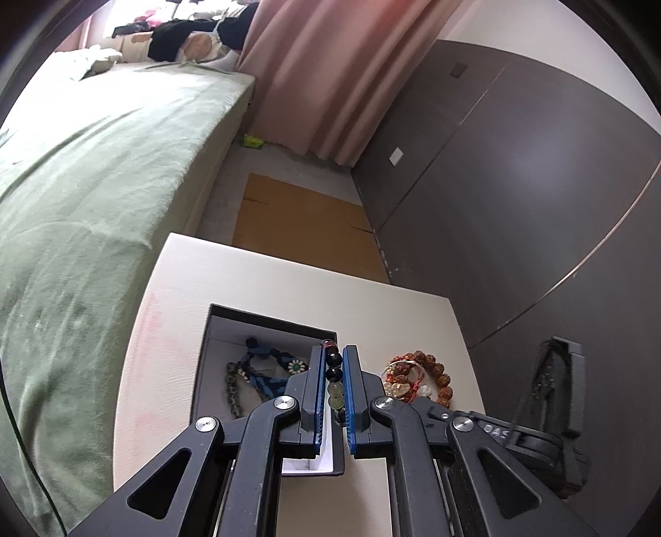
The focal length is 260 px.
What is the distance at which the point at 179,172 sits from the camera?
0.344m

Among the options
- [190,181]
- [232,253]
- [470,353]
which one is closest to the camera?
[232,253]

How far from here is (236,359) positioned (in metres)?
0.204

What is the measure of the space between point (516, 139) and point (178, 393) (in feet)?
3.332

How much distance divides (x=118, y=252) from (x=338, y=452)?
28.8 centimetres

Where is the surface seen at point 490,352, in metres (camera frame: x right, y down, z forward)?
(0.464, 0.233, 0.603)

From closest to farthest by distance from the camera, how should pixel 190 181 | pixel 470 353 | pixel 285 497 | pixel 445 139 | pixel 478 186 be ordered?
pixel 285 497
pixel 190 181
pixel 470 353
pixel 478 186
pixel 445 139

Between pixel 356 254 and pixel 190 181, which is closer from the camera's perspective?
pixel 190 181

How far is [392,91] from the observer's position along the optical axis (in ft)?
4.061

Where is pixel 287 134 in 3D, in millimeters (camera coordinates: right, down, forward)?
(-263, -817, 1387)

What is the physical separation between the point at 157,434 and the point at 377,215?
4.270ft

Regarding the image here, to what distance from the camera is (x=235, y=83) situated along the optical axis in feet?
2.711

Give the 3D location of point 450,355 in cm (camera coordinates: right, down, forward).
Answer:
(17.6, 12.5, 33.0)

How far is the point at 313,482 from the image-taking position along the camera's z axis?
0.519 feet

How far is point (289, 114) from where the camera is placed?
1.286m

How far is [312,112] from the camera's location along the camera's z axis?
1.270m

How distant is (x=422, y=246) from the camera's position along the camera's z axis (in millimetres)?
968

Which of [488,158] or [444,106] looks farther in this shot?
[444,106]

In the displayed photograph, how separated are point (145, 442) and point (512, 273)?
82.2 centimetres

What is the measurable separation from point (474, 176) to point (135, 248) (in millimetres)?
962

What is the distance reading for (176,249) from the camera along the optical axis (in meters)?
0.246

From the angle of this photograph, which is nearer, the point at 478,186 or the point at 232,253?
the point at 232,253

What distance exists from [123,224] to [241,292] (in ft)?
0.589
